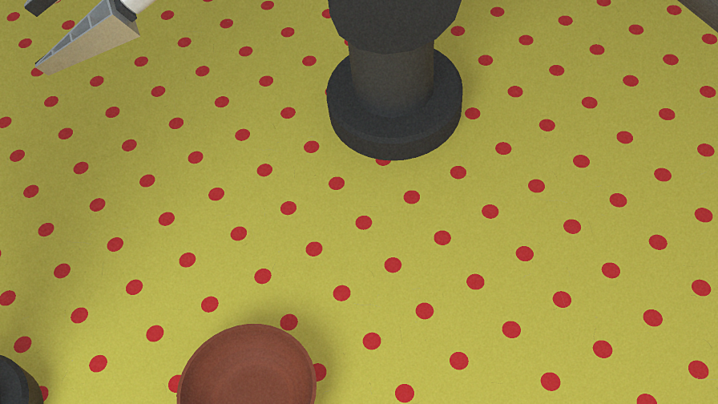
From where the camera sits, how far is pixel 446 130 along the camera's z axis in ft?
2.354

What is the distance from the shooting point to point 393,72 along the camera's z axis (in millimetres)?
661

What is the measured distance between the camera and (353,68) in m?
0.691

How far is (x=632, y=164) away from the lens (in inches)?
27.73

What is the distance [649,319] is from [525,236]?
124 mm

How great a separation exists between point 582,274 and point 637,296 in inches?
1.90

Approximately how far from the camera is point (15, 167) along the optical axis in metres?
0.761

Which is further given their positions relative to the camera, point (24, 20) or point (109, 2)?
point (24, 20)

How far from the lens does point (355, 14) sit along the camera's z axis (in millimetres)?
576

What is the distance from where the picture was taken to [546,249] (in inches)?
26.08

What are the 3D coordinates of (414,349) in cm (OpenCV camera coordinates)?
(4.6, 12.3, 62.1)

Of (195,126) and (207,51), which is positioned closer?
(195,126)

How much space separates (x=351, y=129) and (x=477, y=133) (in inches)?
5.05

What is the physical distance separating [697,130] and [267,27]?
0.466 metres

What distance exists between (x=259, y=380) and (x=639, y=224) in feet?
1.186

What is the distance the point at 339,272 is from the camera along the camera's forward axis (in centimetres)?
66.6

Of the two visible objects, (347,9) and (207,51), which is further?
(207,51)

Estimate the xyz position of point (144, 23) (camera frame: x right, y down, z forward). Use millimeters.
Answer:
(-248, -206, 862)

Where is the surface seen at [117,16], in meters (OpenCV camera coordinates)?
(-0.186, -0.143, 0.574)

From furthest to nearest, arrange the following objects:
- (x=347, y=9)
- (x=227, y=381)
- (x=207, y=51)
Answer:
(x=207, y=51) → (x=227, y=381) → (x=347, y=9)

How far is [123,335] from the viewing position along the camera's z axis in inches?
25.56

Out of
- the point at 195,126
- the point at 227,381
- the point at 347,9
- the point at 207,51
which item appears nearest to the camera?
the point at 347,9

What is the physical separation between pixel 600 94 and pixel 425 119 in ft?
0.622
